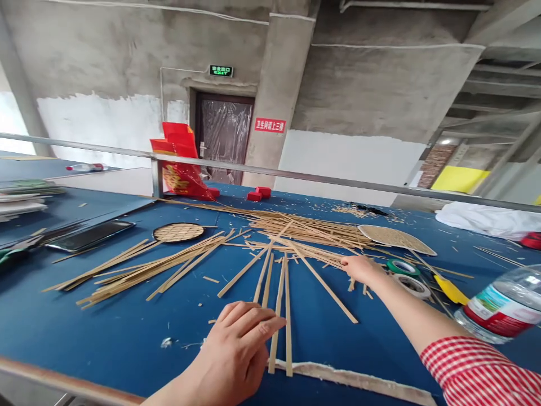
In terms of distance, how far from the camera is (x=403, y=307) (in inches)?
11.54

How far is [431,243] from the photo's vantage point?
792mm

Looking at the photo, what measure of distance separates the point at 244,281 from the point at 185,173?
62.2 cm

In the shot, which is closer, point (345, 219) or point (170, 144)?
point (170, 144)

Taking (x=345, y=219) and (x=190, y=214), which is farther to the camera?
(x=345, y=219)

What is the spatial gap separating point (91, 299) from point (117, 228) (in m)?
0.293

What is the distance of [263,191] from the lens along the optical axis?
1029 mm

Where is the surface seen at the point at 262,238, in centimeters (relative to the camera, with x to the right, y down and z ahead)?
(-2.8, 15.1, 56.6)

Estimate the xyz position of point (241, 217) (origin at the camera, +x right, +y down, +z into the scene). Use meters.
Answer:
(-0.120, 0.079, 0.712)

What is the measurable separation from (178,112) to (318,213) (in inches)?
115.73

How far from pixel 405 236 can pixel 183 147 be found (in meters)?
1.046

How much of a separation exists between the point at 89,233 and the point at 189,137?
22.63 inches

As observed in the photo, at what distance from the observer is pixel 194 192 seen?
81.8cm

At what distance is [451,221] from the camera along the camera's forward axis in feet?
3.783

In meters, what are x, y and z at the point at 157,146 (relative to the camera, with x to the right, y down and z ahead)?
(-0.458, -0.307, 0.690)

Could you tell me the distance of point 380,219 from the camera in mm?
1006

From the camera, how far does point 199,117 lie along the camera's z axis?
2720mm

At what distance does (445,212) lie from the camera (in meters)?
1.231

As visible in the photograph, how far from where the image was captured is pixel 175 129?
0.730 m

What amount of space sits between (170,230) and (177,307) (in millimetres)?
307
